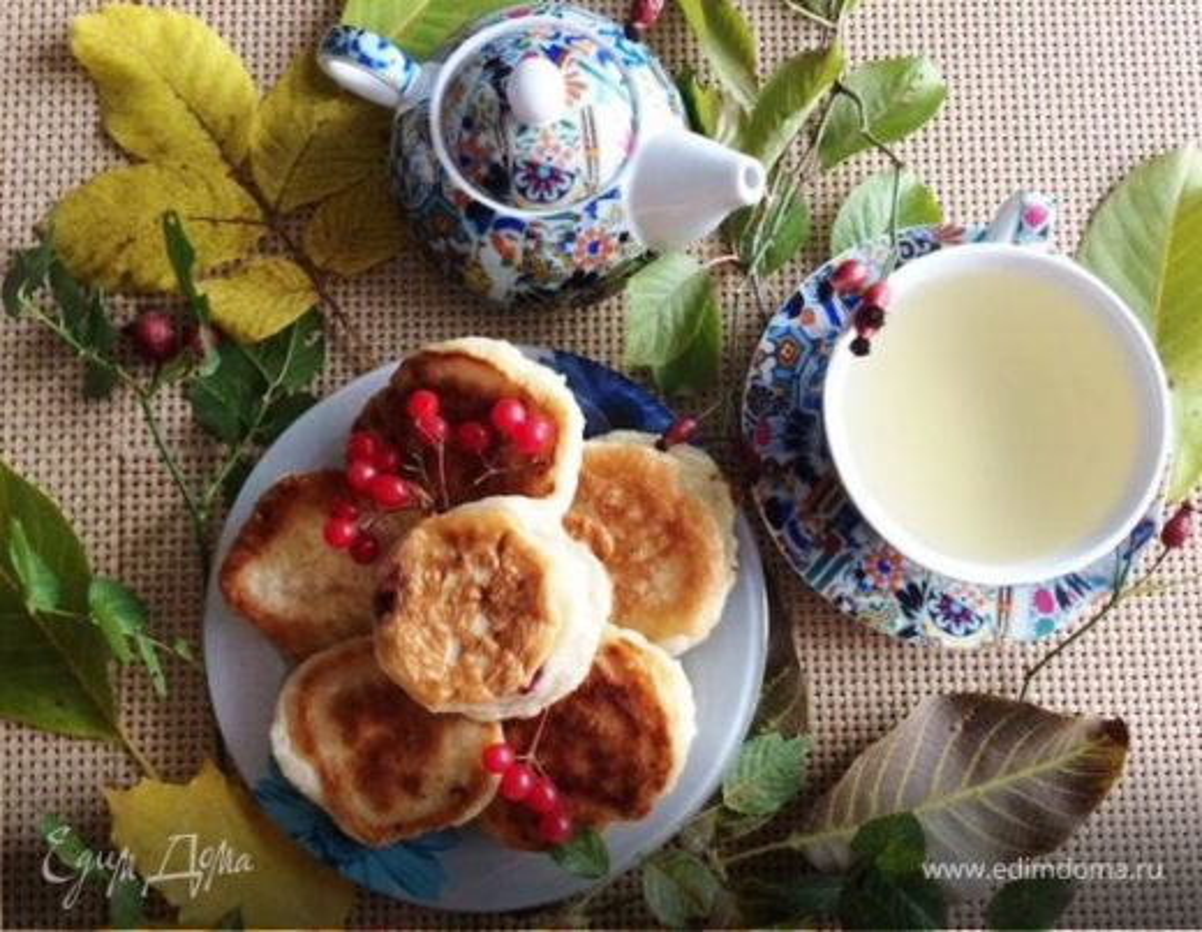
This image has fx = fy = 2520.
What would you say the width of the plate rim @ (572, 886) is?
approx. 19.8 cm
What's the z-distance of the teapot lid from the camera?
approx. 81.5 cm
Can you tell whether the golden brown pancake @ (491, 611) is broader than 11 cm?
no
Looking at the picture, what's the actual width of the teapot lid?
approx. 6.7 cm
